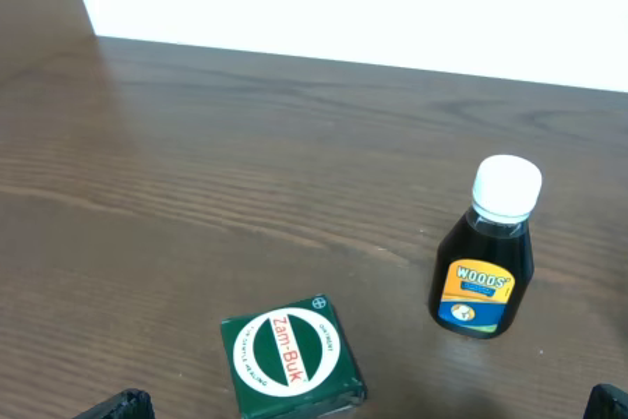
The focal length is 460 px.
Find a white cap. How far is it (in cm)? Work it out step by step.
Location: (510, 176)
Edges: (495, 221), (516, 156)
Span in the image = √((516 − 495)² + (221 − 156)²) = 68 px
Real span ≈ 3.4 cm
Distance = focal length × real span ÷ span in the image = 460 × 3.4 ÷ 68 = 23.0 cm
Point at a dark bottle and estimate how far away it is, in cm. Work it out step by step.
Location: (484, 253)
Edges: (449, 235), (530, 255)
Span in the image = √((530 − 449)² + (255 − 235)²) = 83 px
Real span ≈ 4.4 cm
Distance = focal length × real span ÷ span in the image = 460 × 4.4 ÷ 83 = 24.4 cm
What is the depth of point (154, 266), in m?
0.321
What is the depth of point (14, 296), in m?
0.298
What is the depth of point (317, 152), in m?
0.432
